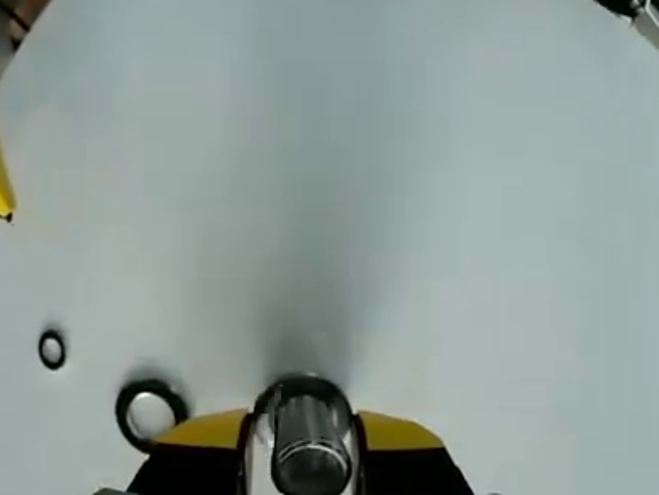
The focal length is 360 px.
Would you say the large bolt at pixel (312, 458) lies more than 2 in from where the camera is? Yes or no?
yes
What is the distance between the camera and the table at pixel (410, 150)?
6.4 in
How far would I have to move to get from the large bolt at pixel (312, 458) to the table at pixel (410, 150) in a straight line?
5.4 in
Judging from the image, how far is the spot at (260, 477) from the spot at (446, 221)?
5.4 in
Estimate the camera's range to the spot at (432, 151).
6.5 in
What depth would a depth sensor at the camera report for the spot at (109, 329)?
5.2 in
